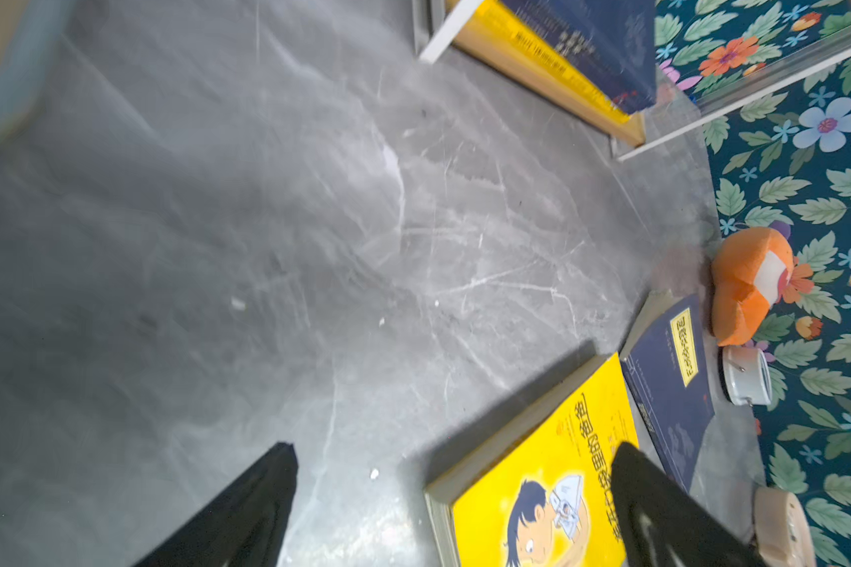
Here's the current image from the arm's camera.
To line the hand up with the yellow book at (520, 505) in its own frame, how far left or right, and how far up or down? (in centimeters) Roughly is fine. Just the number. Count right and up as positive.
4, -13
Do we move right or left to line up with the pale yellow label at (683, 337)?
right
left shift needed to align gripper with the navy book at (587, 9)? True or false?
False.
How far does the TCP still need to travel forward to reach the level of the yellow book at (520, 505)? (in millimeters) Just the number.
62
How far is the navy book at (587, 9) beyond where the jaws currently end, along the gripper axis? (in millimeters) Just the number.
229
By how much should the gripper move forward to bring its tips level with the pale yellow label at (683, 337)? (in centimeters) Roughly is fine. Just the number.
25
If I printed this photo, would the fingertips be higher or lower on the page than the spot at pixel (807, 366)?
Lower.
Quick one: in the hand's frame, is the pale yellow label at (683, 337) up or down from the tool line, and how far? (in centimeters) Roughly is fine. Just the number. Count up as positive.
-15
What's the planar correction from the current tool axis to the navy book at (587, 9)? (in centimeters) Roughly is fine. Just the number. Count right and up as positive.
10, 14
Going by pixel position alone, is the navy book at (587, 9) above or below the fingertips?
Above.
